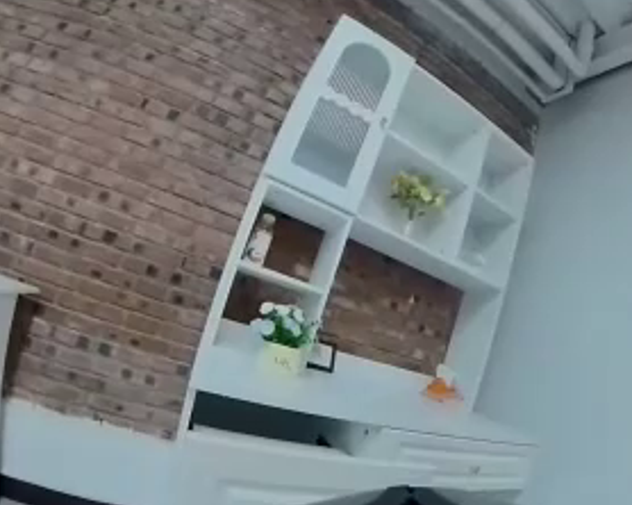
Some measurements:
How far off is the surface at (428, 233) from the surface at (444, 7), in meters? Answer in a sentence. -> My estimate is 1.17 m.
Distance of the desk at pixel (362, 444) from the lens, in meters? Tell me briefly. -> About 0.69 m.
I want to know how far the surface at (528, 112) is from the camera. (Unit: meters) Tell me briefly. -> 1.86 m.
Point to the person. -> There isn't a person in this view.
